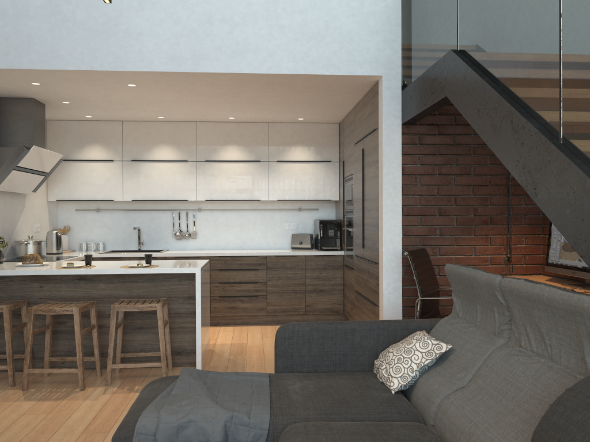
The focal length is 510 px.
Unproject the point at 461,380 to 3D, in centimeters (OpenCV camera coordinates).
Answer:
(73, 70, 225)

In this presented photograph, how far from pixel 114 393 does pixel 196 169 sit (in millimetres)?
3100

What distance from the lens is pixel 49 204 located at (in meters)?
6.04

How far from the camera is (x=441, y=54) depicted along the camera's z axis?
11.2ft

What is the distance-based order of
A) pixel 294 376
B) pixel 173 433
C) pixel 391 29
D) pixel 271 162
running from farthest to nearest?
pixel 271 162 > pixel 391 29 > pixel 294 376 > pixel 173 433

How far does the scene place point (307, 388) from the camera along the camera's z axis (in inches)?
97.4

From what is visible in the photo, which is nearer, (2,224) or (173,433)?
(173,433)

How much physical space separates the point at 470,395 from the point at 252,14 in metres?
3.26

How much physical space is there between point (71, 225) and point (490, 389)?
5565 millimetres

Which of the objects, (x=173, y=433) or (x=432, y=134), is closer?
(x=173, y=433)

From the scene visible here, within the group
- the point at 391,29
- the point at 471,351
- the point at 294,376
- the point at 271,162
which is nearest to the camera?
the point at 471,351

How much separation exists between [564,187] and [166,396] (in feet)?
6.27

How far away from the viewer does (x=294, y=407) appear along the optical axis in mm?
2234

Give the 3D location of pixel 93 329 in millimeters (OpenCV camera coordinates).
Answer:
(-1572, 848, 3989)

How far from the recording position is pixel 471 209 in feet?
13.9

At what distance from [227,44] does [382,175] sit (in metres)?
1.63

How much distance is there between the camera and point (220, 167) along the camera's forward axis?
6122mm

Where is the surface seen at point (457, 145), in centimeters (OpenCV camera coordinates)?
(134, -62, 423)

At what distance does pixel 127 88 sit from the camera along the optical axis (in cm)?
455

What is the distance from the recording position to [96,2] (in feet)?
13.0

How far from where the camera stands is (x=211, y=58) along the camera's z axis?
4049 mm

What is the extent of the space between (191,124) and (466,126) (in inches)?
129

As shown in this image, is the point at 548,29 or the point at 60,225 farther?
the point at 60,225
